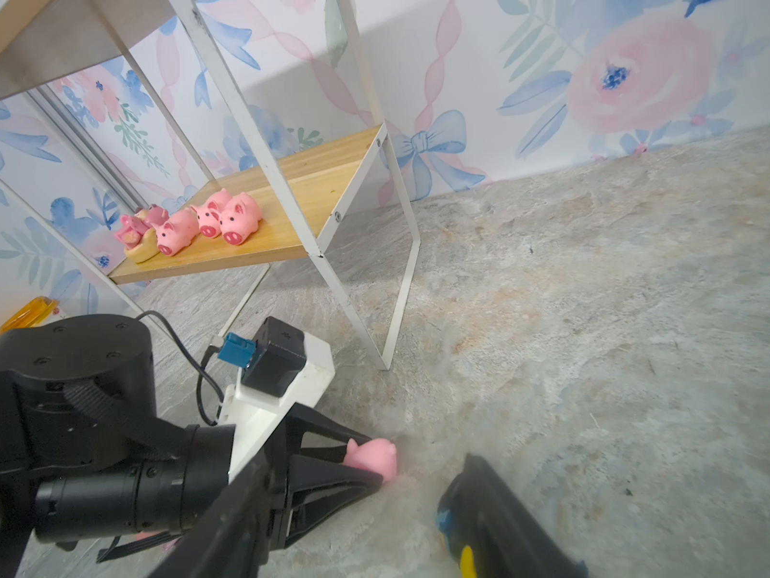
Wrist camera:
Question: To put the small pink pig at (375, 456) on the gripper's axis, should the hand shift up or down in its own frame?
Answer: The gripper should go down.

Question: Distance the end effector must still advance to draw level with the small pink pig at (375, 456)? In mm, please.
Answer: Still 105 millimeters.

